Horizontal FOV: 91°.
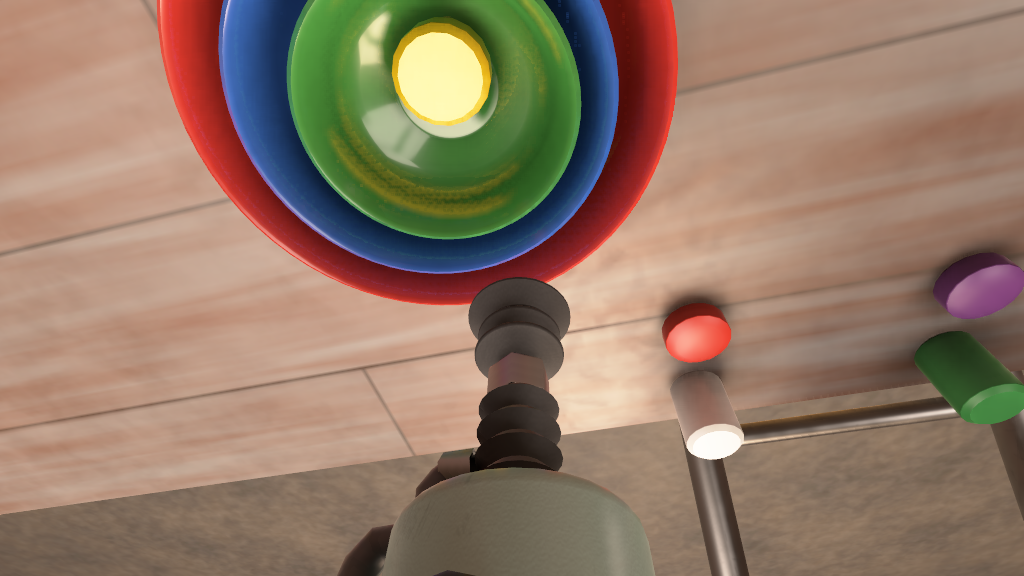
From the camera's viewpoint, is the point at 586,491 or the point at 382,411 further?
the point at 382,411

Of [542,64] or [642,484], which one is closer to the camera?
[542,64]

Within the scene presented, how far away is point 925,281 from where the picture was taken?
306mm

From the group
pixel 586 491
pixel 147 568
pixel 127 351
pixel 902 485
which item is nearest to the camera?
pixel 586 491

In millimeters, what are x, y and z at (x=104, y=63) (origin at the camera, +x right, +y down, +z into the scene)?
(-191, -105, 238)

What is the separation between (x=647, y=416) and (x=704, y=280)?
0.127 meters

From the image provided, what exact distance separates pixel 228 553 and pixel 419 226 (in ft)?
8.245

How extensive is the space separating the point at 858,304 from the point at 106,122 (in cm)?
43.3

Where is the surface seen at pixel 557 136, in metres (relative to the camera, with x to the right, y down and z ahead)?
(0.018, -0.061, 0.206)

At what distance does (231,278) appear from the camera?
312mm

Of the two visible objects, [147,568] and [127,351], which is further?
[147,568]

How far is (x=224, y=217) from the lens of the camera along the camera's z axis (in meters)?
0.286

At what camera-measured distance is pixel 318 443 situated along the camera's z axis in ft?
1.341

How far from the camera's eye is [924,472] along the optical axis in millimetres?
1729

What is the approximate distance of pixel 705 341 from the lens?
0.313 m

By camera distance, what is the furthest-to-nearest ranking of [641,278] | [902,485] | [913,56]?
[902,485] > [641,278] > [913,56]

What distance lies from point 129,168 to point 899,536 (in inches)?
103.62

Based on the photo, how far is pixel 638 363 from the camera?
1.149 feet

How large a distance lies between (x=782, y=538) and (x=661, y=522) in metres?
0.505

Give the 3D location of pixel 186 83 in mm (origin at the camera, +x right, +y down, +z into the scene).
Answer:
(-123, -77, 192)

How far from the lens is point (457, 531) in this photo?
0.063 m

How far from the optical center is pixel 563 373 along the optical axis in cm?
35.7

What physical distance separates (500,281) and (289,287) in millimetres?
239
